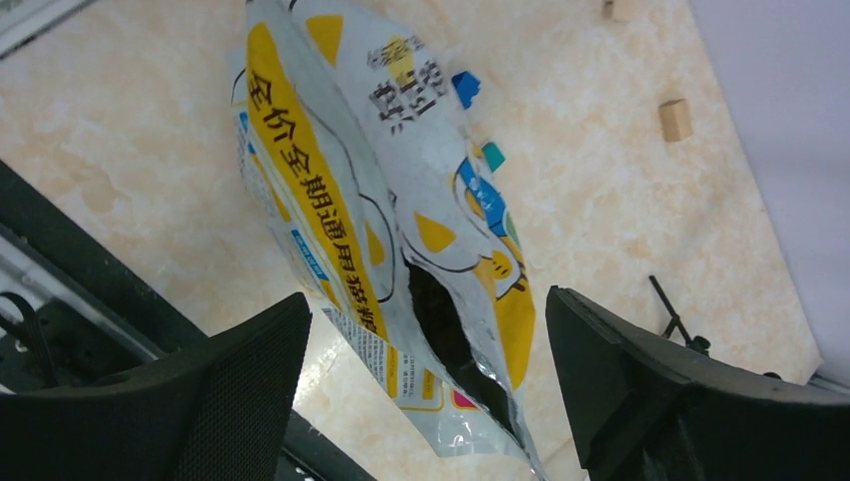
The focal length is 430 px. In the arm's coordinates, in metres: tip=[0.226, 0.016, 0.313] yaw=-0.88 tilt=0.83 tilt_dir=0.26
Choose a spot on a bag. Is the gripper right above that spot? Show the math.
Bag: at (351, 180)
Spot straight below the gripper: (394, 275)
Error right in the image ≈ -0.013 m
Error up in the image ≈ 0.039 m
Image right, in the arm's axes = (cos(yaw), sin(yaw)) = (cos(-0.88), sin(-0.88)) = (0.637, -0.771)
Image up, in the arm's axes = (-sin(yaw), cos(yaw)) = (0.771, 0.637)
Move = error right × image right + error up × image up = -0.013 × (0.637, -0.771) + 0.039 × (0.771, 0.637) = (0.022, 0.035) m
Target = tip + move = (0.226, 0.016) + (0.022, 0.035) = (0.248, 0.051) m
Distance to move = √(0.022² + 0.035²) = 0.041 m
Lined up (within 0.02 m)? 0.041 ≥ 0.02, so no
